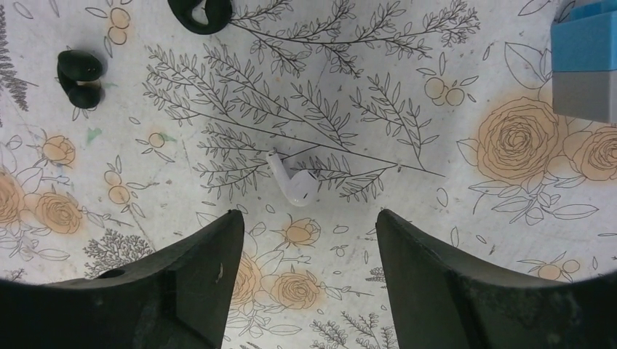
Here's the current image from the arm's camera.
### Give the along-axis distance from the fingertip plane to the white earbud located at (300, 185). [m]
0.013 meters or so.

